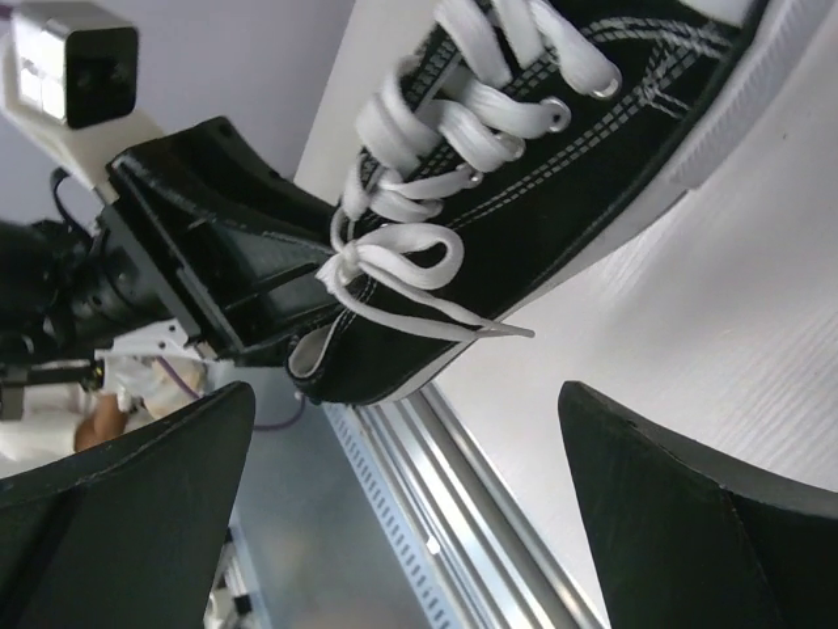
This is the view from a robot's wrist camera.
In a mirror-image copy of the picture, is the black sneaker farther left than the white ridged sole? no
If the photo were rotated 180 degrees, which side would the black sneaker end up on, left or right? left
Moving the white ridged sole away from the photo's centre by pushing: which side is the pusher on, right or left? left
